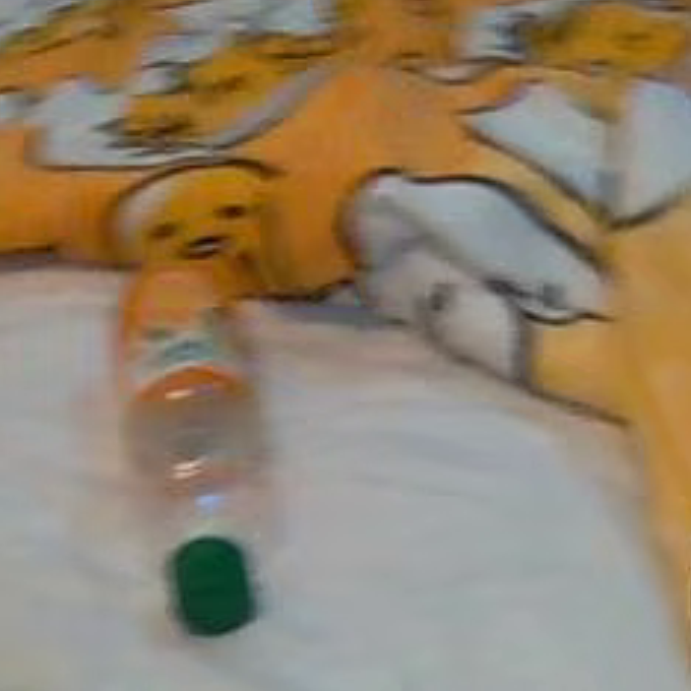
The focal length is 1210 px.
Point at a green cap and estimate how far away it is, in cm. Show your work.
Pixel: (208, 574)
Endpoints: (203, 539), (220, 632)
Span in pixels = sqrt((220 - 203)^2 + (632 - 539)^2) = 95 px
Real span ≈ 3.2 cm
Distance = focal length * real span / span in pixels = 1210 * 3.2 / 95 = 40.8 cm
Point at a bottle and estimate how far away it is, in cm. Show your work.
Pixel: (190, 397)
Endpoints: (131, 456), (260, 441)
Span in pixels = sqrt((260 - 131)^2 + (456 - 441)^2) = 130 px
Real span ≈ 5.1 cm
Distance = focal length * real span / span in pixels = 1210 * 5.1 / 130 = 47.5 cm
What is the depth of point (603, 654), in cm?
37.9
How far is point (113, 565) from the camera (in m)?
0.45
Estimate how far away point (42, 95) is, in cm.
82.6
